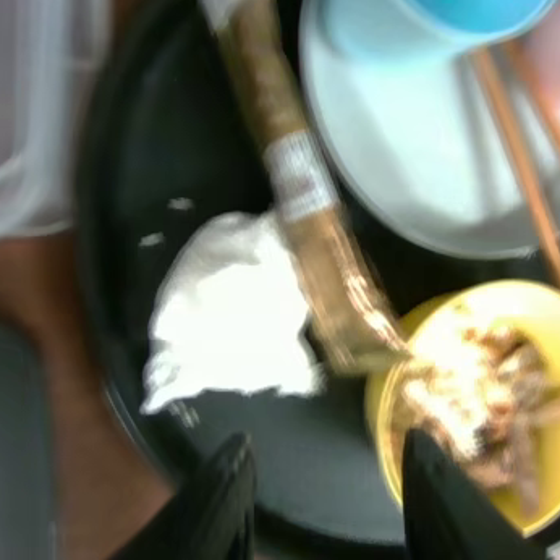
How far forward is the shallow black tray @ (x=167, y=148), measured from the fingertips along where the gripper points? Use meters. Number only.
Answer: 0.16
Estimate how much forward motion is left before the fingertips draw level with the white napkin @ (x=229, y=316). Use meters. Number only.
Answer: 0.11
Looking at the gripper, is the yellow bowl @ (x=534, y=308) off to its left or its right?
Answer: right
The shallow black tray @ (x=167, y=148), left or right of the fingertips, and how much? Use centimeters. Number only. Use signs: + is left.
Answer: 7
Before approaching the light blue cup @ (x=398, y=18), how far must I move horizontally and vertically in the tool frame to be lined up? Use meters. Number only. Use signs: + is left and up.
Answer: (-0.02, 0.07)
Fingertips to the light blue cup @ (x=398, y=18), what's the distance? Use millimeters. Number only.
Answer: 149
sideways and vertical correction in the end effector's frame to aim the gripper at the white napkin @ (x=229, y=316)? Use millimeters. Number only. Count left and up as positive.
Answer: (41, -37)
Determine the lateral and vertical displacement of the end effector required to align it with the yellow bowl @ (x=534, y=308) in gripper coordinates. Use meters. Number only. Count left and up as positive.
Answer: (-0.10, -0.06)
